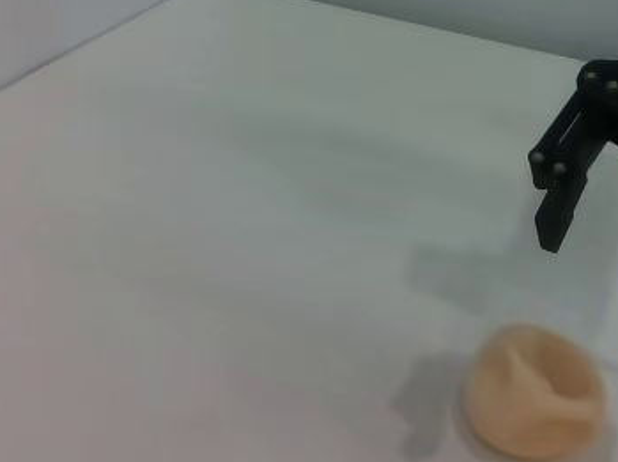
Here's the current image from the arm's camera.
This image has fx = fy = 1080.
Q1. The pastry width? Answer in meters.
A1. 0.06 meters

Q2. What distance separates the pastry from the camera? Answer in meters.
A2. 0.45 meters

